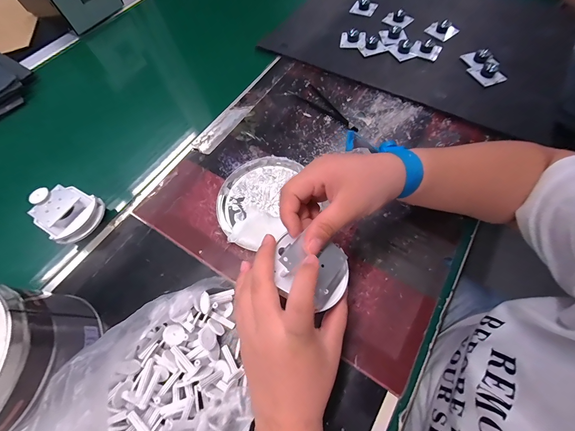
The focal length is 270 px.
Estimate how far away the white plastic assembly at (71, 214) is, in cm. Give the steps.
Edges: (27, 212), (105, 212)
Real span ≈ 9.6 cm
Span in the image = 105 - 27 = 78 px
Depth = focal length * real span / span in the image = 270 * 9.6 / 78 = 33.2 cm
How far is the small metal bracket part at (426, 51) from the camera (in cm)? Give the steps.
Edges: (414, 42), (438, 55)
Real span ≈ 4.6 cm
Span in the image = sqrt((438 - 414)^2 + (55 - 42)^2) = 27 px
Depth = focal length * real span / span in the image = 270 * 4.6 / 27 = 46.0 cm
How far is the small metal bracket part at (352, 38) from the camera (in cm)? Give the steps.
Edges: (340, 39), (365, 39)
Real span ≈ 4.4 cm
Span in the image = 365 - 340 = 25 px
Depth = focal length * real span / span in the image = 270 * 4.4 / 25 = 47.5 cm
